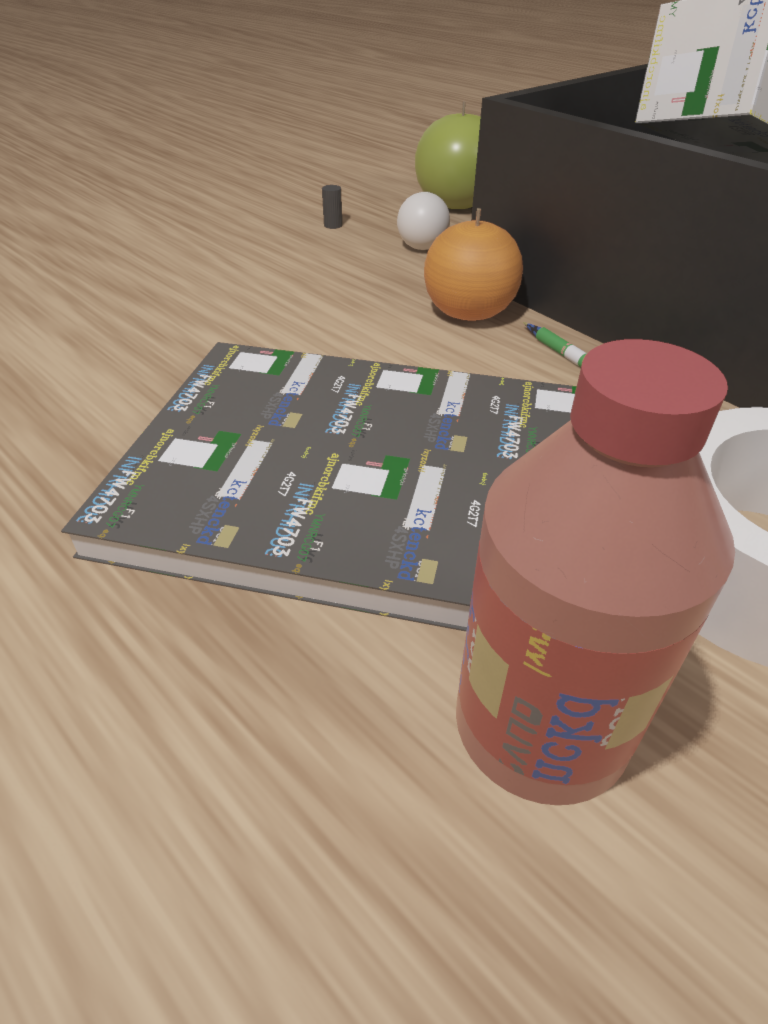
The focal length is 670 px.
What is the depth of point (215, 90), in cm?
97.4
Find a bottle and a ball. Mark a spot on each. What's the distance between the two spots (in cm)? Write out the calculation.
Bottle: at (594, 576), depth ≈ 15.0 cm
Ball: at (422, 219), depth ≈ 51.9 cm
Gap in the image plane ≈ 24.3 cm
Depth gap = 51.9 − 15.0 = 36.9 cm
Total distance = √(gap in the image plane² + depth gap²) = √(24.3² + 36.9²) = 44.2 cm
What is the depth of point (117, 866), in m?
0.205
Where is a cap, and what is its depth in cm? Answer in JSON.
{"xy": [332, 206], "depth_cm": 57.1}
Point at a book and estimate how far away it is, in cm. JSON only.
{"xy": [320, 480], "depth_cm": 31.1}
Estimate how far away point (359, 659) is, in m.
0.260
